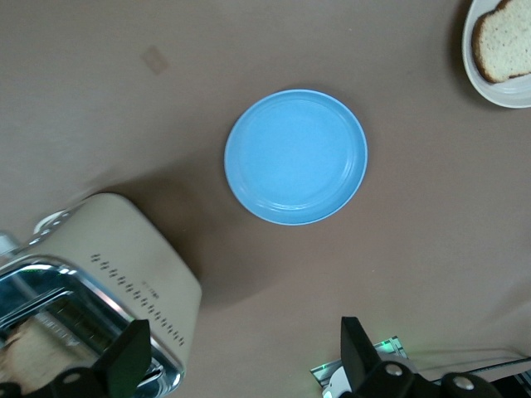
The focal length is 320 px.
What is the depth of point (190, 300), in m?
0.49
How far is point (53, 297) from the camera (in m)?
0.34
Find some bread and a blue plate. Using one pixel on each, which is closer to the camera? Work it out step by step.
Bread: pixel (502, 31), depth ~ 39.3 cm
Blue plate: pixel (295, 149), depth ~ 46.1 cm
Comparison: 39.3 < 46.1
Closer to the camera: bread
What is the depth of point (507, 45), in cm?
39.9
